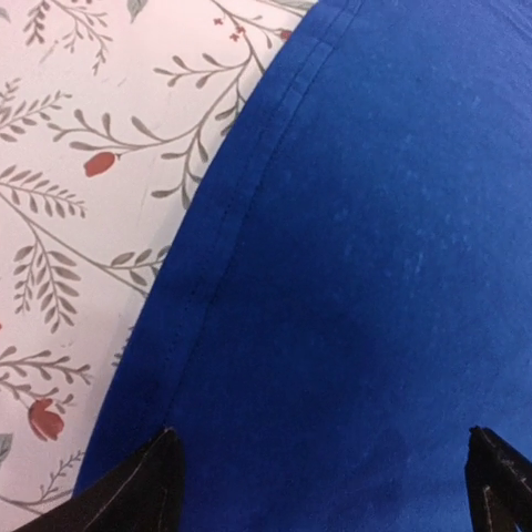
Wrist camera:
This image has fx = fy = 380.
How far away is the T-shirt at [423, 252] from the hand's fingertips (centimetres)? Digits only. Answer: 7.8
